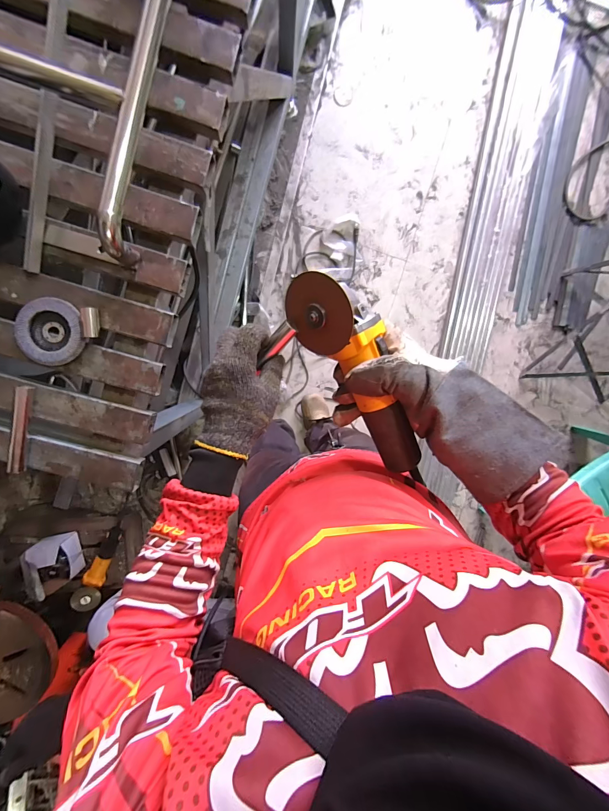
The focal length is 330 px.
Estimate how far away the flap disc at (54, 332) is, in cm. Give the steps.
Edge pixels: (13, 332), (83, 333)
Actual size ≈ 9.7 cm
Apparent size = sqrt((83 - 13)^2 + (333 - 332)^2) = 70 px
Depth = focal length * actual size / apparent size = 330 * 9.7 / 70 = 45.7 cm
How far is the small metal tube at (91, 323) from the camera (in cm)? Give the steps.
Edge pixels: (89, 307), (92, 339)
Actual size ≈ 4.5 cm
Apparent size = sqrt((92 - 89)^2 + (339 - 307)^2) = 32 px
Depth = focal length * actual size / apparent size = 330 * 4.5 / 32 = 46.4 cm
